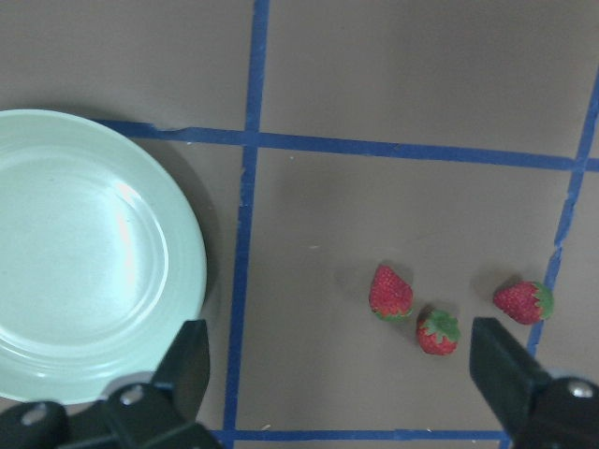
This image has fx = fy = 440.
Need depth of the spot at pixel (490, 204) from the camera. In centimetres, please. about 32.1 centimetres
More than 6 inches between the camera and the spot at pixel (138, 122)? yes
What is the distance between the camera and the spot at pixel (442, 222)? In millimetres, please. about 320 millimetres
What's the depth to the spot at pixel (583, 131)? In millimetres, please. about 314 millimetres
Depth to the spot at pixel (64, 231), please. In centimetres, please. about 28.6 centimetres
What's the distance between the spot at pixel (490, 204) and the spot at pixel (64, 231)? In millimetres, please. about 296 millimetres
